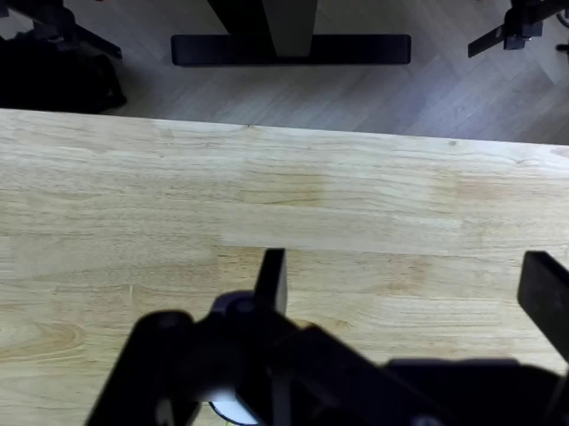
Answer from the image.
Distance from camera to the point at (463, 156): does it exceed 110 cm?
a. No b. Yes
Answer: a
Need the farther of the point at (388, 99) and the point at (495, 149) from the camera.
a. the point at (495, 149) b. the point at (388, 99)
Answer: b
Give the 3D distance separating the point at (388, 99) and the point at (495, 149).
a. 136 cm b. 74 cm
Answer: b
